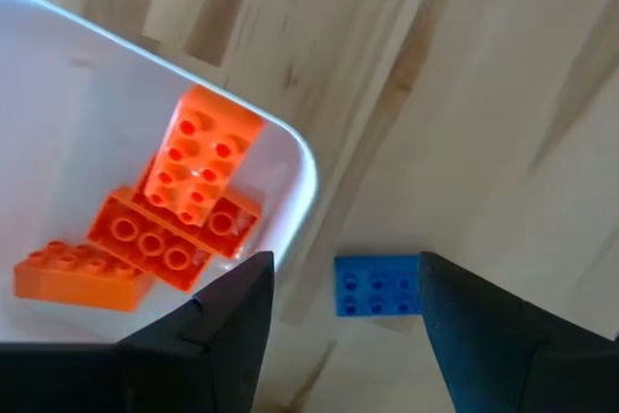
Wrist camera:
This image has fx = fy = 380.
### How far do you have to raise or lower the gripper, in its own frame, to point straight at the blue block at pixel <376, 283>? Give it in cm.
Down: 6.5 centimetres

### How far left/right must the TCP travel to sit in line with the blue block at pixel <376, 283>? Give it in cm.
Right: 2.5 centimetres

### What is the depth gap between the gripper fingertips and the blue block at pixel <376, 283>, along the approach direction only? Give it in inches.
Approx. 3.9 inches

